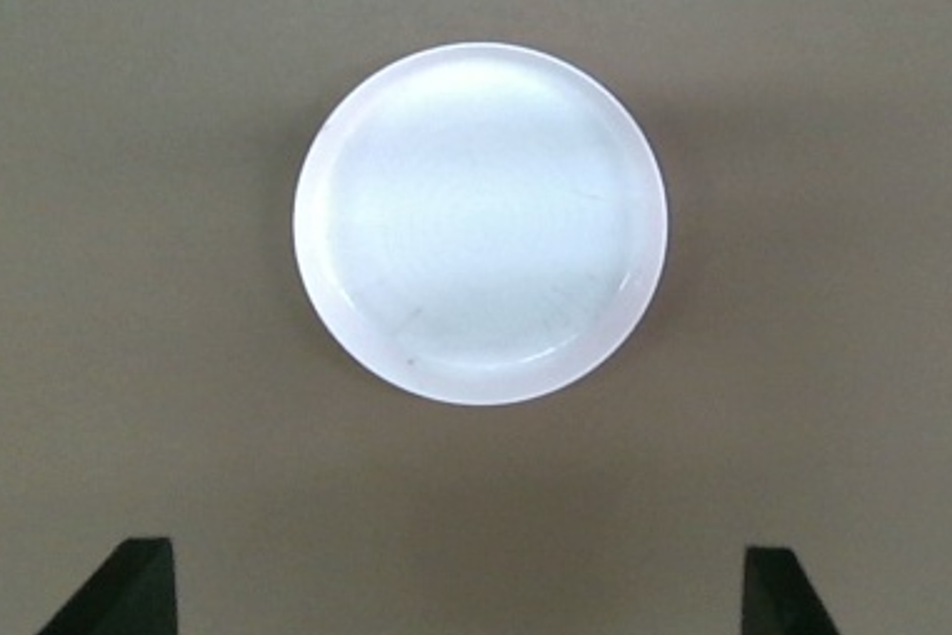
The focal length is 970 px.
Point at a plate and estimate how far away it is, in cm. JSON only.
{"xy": [483, 213], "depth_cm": 49.5}
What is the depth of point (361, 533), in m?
0.534
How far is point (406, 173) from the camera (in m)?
0.489
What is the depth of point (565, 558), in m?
0.542
